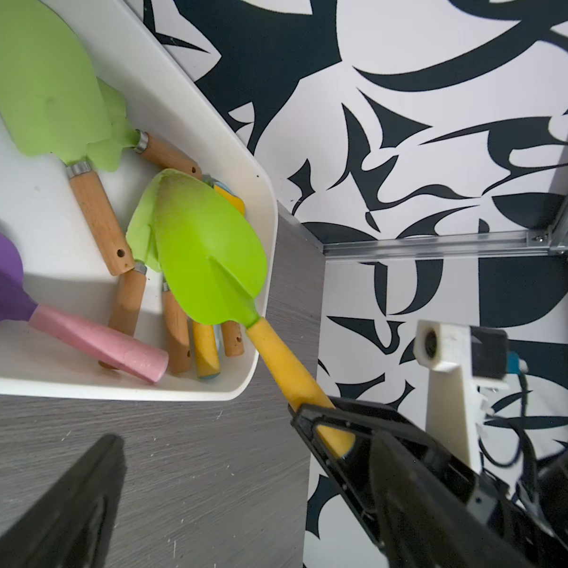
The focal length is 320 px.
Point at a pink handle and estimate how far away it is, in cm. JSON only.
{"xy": [93, 338], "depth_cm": 22.5}
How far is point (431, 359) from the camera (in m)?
0.21
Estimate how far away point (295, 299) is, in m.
0.63
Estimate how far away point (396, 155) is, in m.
0.45
